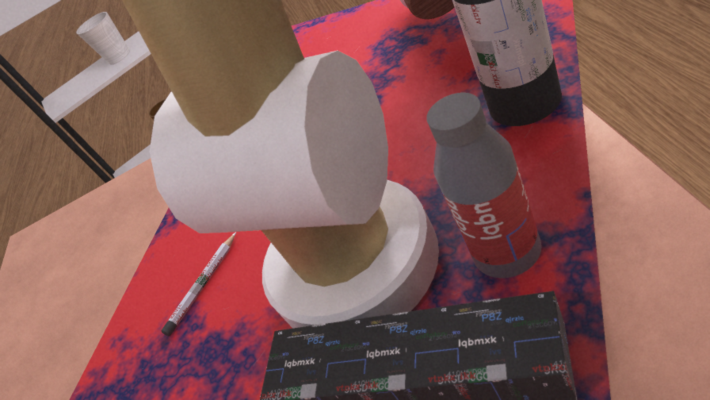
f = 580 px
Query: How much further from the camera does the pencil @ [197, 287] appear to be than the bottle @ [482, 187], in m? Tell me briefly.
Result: Approximately 0.168 m.
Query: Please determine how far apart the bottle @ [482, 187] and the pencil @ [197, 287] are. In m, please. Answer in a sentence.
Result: I'd say 0.278 m.
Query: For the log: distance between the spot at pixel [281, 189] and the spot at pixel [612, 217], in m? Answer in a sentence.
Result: It comes to 0.221 m.
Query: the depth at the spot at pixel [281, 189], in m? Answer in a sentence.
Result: The depth is 0.306 m.
